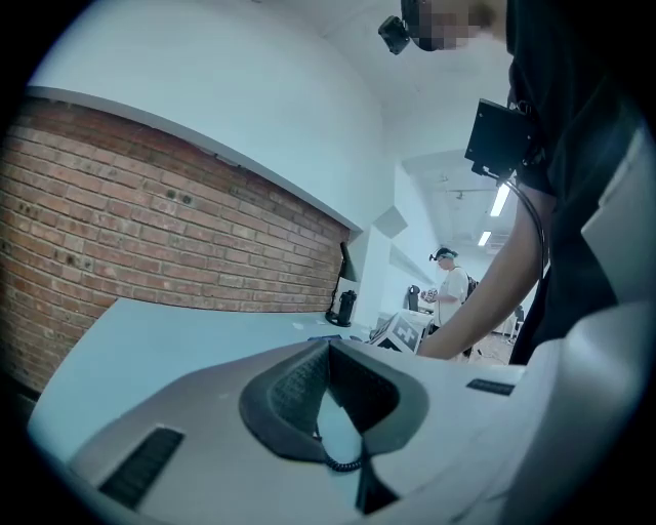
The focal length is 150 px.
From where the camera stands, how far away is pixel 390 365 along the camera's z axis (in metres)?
0.069

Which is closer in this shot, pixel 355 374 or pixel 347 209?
pixel 355 374

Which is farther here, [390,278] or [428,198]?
[428,198]

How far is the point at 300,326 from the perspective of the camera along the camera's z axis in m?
0.727

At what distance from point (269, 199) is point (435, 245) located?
4.088 meters

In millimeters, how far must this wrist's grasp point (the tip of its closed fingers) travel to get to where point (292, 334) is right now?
588

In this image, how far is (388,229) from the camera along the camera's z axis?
4.135 feet

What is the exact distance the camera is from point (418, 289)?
252.9 centimetres

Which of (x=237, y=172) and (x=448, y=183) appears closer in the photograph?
(x=237, y=172)

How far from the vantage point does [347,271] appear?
0.951 metres

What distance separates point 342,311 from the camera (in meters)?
0.894

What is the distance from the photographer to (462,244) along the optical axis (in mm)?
3761

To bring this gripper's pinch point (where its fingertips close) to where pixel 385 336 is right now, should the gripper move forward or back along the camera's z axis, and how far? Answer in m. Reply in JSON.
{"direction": "forward", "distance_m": 0.120}

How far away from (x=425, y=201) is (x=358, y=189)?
8.302 ft

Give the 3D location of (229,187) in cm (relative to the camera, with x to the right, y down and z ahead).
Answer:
(-45.7, -34.6, 61.1)

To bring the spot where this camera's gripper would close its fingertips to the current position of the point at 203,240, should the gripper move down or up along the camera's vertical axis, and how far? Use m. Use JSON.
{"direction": "up", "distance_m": 0.143}

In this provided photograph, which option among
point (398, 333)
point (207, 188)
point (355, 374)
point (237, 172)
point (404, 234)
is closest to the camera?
point (355, 374)

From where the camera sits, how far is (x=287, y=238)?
865 mm

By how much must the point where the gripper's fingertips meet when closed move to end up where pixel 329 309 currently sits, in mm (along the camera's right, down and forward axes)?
(7, 277, 928)

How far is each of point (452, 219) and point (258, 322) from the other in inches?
174.05

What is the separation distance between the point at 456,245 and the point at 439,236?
664 mm

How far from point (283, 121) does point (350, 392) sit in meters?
0.980

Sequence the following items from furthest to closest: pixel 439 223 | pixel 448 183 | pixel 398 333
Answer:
pixel 439 223
pixel 448 183
pixel 398 333

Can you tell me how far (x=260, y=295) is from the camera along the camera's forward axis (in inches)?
30.52

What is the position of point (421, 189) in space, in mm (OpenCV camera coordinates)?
(1769, -1353, 2490)

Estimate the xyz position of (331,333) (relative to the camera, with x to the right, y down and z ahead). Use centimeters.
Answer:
(2.1, 35.8, 72.1)

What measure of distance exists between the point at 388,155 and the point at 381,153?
0.572 feet
